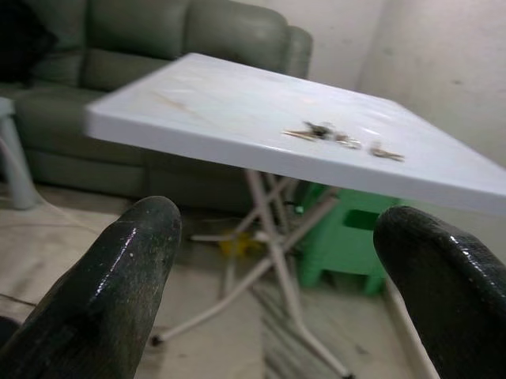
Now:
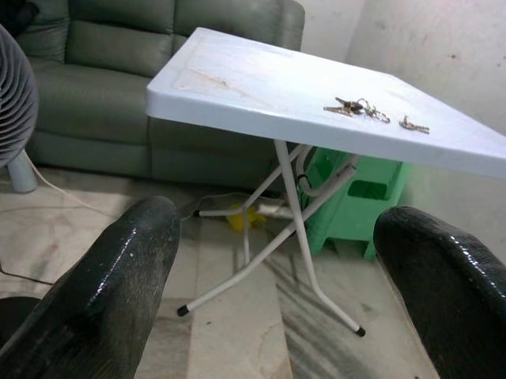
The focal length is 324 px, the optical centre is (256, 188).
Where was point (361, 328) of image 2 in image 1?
[352, 374]
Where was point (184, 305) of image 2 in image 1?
[158, 336]
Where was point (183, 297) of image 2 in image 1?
[162, 325]
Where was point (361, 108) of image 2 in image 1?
[330, 133]
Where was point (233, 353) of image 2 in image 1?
out of view
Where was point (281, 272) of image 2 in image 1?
[269, 304]
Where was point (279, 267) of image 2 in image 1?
[268, 298]
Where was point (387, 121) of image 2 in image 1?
[358, 147]
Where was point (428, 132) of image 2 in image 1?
[402, 160]
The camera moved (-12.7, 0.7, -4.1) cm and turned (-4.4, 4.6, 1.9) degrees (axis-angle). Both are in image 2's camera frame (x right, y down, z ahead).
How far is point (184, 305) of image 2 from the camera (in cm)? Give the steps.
In image 1: (158, 336)
Lens distortion: small
With the camera's turn undone = (158, 336) rotated by (4.4, -4.6, -1.9) degrees = (137, 314)
Parallax in x = 137 − 184 = -47 px
Pixels from centre = 137 − 256 = -119 px
Depth = (focal length × move right − pixels from centre × move ahead) / parallax = (324 × (-12.7) − (-119) × (-4.1)) / (-47) = (-4114.8 − 487.9) / (-47) = -4602.7 / (-47) = 97.9 cm
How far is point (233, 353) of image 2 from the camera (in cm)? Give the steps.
In image 1: out of view, so can't triangulate
Depth by eye ≈ 91.0 cm
